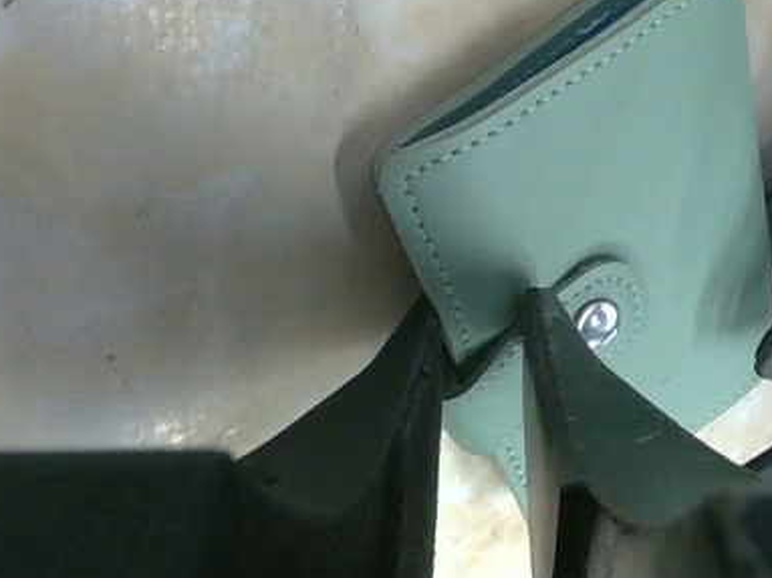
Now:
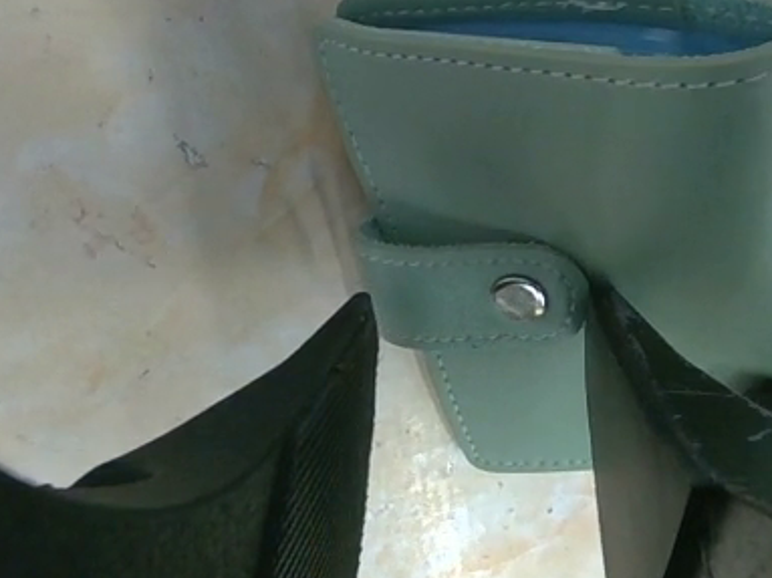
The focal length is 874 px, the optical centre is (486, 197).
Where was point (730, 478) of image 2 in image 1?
on the gripper
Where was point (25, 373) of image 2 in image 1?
[427, 22]
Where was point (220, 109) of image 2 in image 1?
out of view
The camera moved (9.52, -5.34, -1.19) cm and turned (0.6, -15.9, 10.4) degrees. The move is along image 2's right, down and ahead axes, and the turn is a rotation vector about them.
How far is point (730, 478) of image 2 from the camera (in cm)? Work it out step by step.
Match in image 1: it moves with the camera, so can't triangulate
Depth ≈ 7.3 cm
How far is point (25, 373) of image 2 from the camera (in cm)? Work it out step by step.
Match in image 1: (427, 22)
Lens distortion: small
Corrected for the turn = (427, 22) rotated by (-0.6, 15.9, -10.4) degrees = (640, 20)
Parallax in x = 640 − 25 = 615 px
Pixels from centre = 640 − 486 = 154 px
Depth = (focal length × move right − pixels from centre × move ahead) / parallax = (874 × 9.52 − 154 × (-1.19)) / 615 = (8320.48 − (-183.26)) / 615 = 8503.74 / 615 = 13.8 cm
